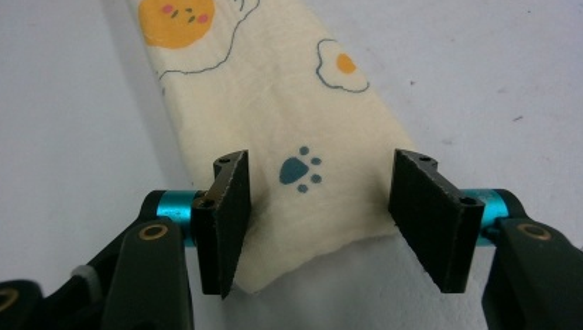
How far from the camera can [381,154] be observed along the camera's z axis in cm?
10.1

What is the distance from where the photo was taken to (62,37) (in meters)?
0.160

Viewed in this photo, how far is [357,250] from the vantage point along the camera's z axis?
10.2 cm

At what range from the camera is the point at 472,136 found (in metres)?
0.123

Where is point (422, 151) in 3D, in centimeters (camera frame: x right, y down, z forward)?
(5.1, -0.5, 11.9)

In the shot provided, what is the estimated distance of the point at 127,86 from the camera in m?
0.141

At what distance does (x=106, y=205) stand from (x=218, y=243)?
72 millimetres

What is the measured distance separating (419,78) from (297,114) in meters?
0.065

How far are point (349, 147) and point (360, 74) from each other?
0.039 m

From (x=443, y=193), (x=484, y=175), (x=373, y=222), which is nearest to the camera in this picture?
(x=443, y=193)

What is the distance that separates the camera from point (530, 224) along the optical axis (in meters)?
0.067

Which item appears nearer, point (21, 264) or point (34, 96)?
point (21, 264)

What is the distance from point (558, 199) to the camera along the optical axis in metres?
0.109

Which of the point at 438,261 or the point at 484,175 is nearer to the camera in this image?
the point at 438,261

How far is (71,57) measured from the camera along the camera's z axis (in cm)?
15.2

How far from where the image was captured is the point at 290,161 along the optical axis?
0.101 metres

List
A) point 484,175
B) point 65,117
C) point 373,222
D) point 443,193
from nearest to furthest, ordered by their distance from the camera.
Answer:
point 443,193 < point 373,222 < point 484,175 < point 65,117

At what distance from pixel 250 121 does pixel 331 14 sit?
8.5 centimetres

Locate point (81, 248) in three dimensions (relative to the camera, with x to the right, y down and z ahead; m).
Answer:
(-0.074, 0.030, 0.107)

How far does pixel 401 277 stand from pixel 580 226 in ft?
0.213

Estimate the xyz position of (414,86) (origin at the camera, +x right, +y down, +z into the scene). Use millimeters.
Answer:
(54, -35, 135)
